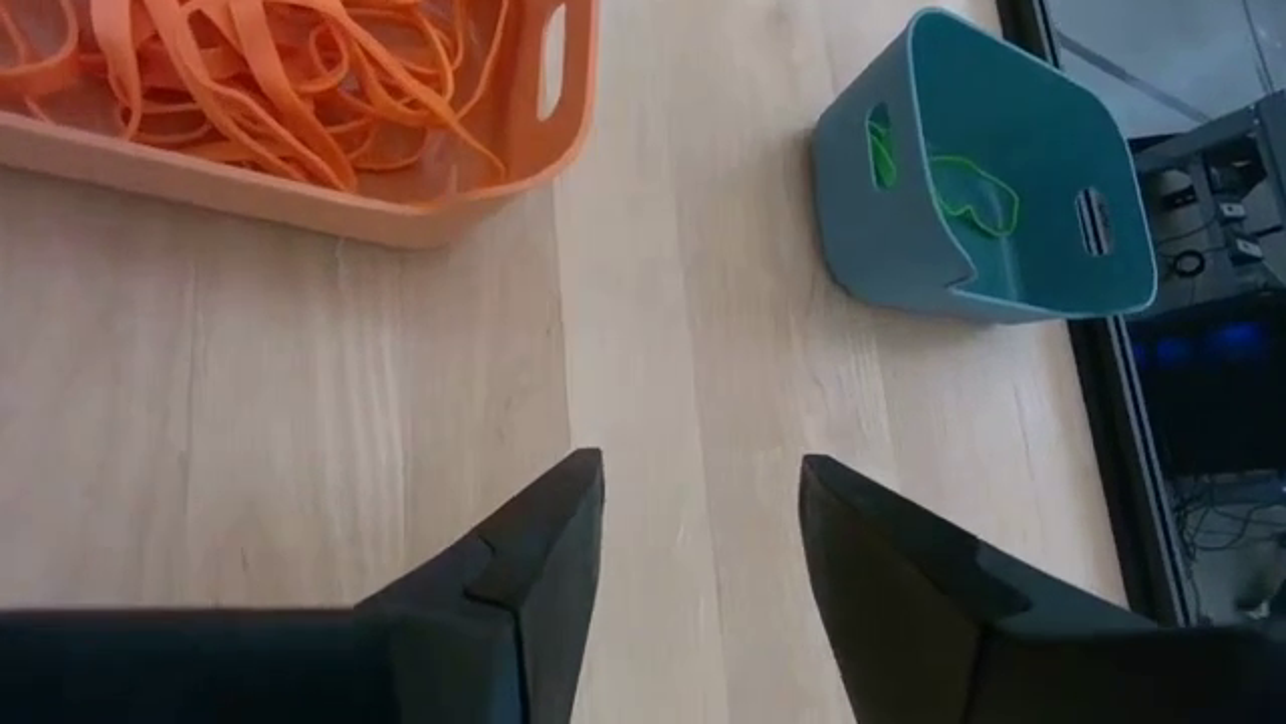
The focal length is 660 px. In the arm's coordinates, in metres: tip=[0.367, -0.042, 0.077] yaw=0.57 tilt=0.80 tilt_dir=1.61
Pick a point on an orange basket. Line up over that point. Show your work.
Orange basket: at (83, 153)
Where the gripper would land: (539, 514)
Offset right in the image: about -0.105 m
Offset up in the image: about 0.057 m
Image right, in the arm's axes = (cos(yaw), sin(yaw)) = (cos(0.57), sin(0.57)) = (0.842, 0.540)
Image up, in the arm's axes = (-sin(yaw), cos(yaw)) = (-0.540, 0.842)
Move = offset right * image right + offset up * image up = -0.105 * (0.842, 0.540) + 0.057 * (-0.540, 0.842) = (-0.119, -0.009) m
Target = tip + move = (0.367, -0.042) + (-0.119, -0.009) = (0.248, -0.051) m
Length of the move = sqrt((-0.119)^2 + (-0.009)^2) = 0.119 m
Lined up to begin with (within 0.02 m)? 0.119 >= 0.02, so no
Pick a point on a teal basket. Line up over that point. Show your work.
Teal basket: at (971, 151)
Where the gripper would land: (539, 514)
Offset right in the image: about 0.206 m
Offset up in the image: about 0.183 m
Image right, in the arm's axes = (cos(yaw), sin(yaw)) = (cos(0.57), sin(0.57)) = (0.842, 0.540)
Image up, in the arm's axes = (-sin(yaw), cos(yaw)) = (-0.540, 0.842)
Move = offset right * image right + offset up * image up = 0.206 * (0.842, 0.540) + 0.183 * (-0.540, 0.842) = (0.075, 0.265) m
Target = tip + move = (0.367, -0.042) + (0.075, 0.265) = (0.442, 0.223) m
Length of the move = sqrt(0.075^2 + 0.265^2) = 0.275 m
Lined up to begin with (within 0.02 m)? 0.275 >= 0.02, so no
